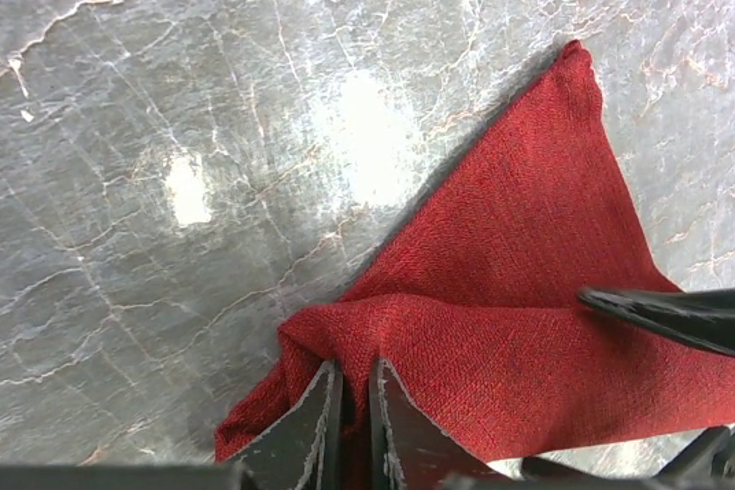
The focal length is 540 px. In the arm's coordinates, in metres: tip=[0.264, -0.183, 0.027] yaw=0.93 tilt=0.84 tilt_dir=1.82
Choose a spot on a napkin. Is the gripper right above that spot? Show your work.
Napkin: at (520, 290)
Where the gripper would land: (357, 372)
Gap right in the picture ≈ 0.084 m
Gap up in the picture ≈ 0.009 m
Picture right, in the arm's axes = (cos(yaw), sin(yaw)) = (cos(0.93), sin(0.93)) = (0.598, 0.802)
Picture up, in the arm's axes = (-sin(yaw), cos(yaw)) = (-0.802, 0.598)
Move = gap right · picture right + gap up · picture up = 0.084 · (0.598, 0.802) + 0.009 · (-0.802, 0.598) = (0.043, 0.073) m
Target = tip + move = (0.264, -0.183) + (0.043, 0.073) = (0.307, -0.110) m
Distance to move = √(0.043² + 0.073²) = 0.085 m
Lined up (within 0.02 m)? 0.085 ≥ 0.02, so no
